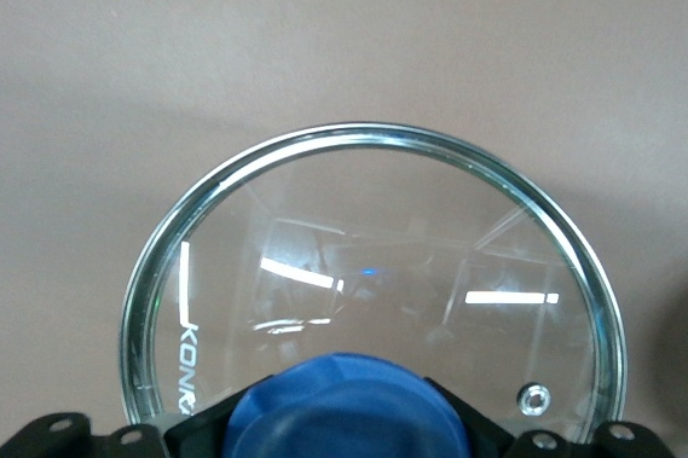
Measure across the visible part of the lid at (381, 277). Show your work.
Actual size ≈ 16.6 cm
Edge pixels: (136, 268), (609, 287)
Size in pixels = √((609 - 136)² + (287 - 268)²) = 473 px
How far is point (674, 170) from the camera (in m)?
0.363
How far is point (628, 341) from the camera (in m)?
0.390
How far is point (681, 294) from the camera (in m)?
0.382
